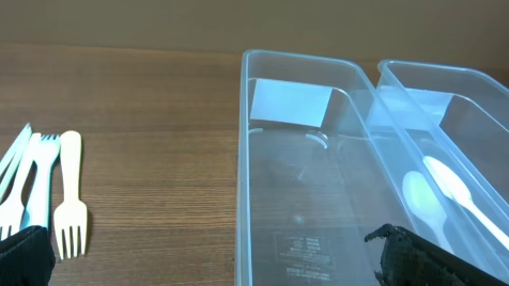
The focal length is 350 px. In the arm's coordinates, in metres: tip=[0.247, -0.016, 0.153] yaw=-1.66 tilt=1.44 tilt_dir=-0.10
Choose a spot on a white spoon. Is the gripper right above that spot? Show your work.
White spoon: pixel (451, 185)
Spot straight below the gripper: below the picture
Error right in the picture ≈ 0.258 m
Error up in the picture ≈ 0.200 m
Picture right, in the arm's axes = (cos(yaw), sin(yaw)) = (cos(-1.66), sin(-1.66)) = (-0.089, -0.996)
Picture up, in the arm's axes = (-sin(yaw), cos(yaw)) = (0.996, -0.089)
Move = error right · picture right + error up · picture up = 0.258 · (-0.089, -0.996) + 0.200 · (0.996, -0.089) = (0.176, -0.275) m
Target = tip + move = (0.247, -0.016) + (0.176, -0.275) = (0.423, -0.291) m
Distance to move = √(0.176² + (-0.275)²) = 0.326 m
Lined up (within 0.02 m)? 0.326 ≥ 0.02, so no
